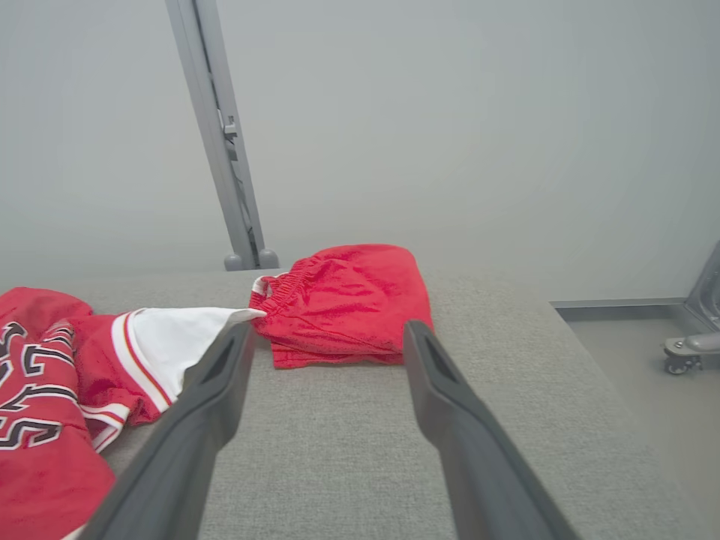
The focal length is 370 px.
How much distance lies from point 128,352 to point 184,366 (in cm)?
4.5

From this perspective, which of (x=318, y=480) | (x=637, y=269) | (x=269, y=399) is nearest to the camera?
(x=318, y=480)

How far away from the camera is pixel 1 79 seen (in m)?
0.572

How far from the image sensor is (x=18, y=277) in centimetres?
75.6

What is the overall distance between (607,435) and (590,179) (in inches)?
23.51

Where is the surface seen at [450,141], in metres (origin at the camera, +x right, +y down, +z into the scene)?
(0.156, -0.225, 0.686)

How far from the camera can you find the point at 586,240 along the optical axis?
31.55 inches

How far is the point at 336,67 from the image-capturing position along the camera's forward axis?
0.617 m

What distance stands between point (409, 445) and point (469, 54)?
602mm

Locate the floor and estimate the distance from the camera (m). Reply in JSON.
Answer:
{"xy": [667, 419], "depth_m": 0.682}

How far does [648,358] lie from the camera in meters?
0.816

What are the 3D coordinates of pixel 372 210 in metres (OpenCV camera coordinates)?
(0.022, -0.117, 0.747)

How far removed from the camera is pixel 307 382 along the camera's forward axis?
0.295 metres

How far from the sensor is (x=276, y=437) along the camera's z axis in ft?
0.829

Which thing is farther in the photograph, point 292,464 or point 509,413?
point 509,413

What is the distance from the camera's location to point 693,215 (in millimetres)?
776

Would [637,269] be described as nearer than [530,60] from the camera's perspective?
No

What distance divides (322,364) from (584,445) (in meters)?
0.200
